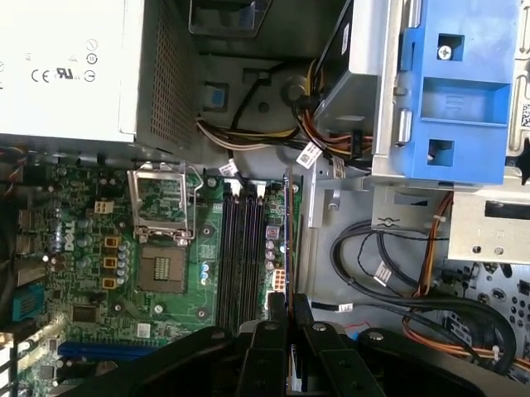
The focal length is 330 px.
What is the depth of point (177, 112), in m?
0.21
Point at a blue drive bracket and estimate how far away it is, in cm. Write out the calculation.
Pixel: (460, 92)
Edges: (399, 83), (510, 93)
Size in the image = sqrt((510 - 399)^2 + (93 - 83)^2) = 111 px
Real size: about 4.5 cm
Distance from the camera = focal length * real size / size in the image = 330 * 4.5 / 111 = 13.4 cm
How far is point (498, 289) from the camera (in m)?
0.25
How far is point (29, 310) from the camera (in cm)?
27.6
